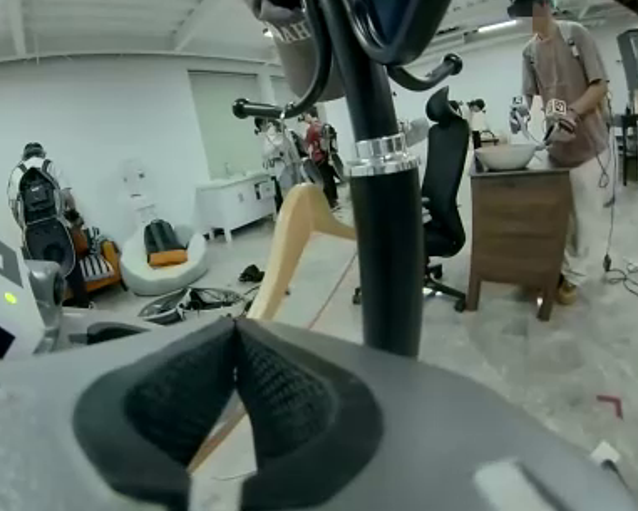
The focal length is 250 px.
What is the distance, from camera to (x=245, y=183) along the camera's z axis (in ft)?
10.77

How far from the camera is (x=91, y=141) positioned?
186.2 centimetres

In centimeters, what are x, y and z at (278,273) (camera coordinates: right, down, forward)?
(-2.9, 1.4, 19.2)

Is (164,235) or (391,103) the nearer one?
(391,103)

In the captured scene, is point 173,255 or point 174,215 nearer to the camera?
point 173,255

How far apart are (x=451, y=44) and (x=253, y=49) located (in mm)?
3723

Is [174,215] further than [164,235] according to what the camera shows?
Yes

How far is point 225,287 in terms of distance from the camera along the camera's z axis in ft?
6.96

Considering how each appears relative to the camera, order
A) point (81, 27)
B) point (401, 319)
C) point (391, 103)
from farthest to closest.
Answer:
1. point (81, 27)
2. point (401, 319)
3. point (391, 103)

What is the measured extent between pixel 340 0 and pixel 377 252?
17.5cm

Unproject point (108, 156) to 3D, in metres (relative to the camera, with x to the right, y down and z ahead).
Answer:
(-2.375, -1.056, 2.055)

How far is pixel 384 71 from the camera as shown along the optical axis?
0.15m

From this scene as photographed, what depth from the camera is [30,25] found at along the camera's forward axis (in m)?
0.69

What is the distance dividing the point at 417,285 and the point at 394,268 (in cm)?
2.7

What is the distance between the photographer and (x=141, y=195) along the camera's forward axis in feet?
7.65

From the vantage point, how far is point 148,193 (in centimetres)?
240.4

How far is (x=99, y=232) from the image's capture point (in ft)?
7.09

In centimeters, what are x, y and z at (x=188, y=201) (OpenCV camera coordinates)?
(-170.7, -67.1, 298.4)

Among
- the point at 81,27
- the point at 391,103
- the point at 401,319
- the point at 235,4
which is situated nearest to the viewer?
the point at 391,103

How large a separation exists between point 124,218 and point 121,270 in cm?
84.5

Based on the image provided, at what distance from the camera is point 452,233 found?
1.35 m

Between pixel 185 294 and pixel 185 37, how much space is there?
303.6 centimetres

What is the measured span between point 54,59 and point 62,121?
82.6 cm
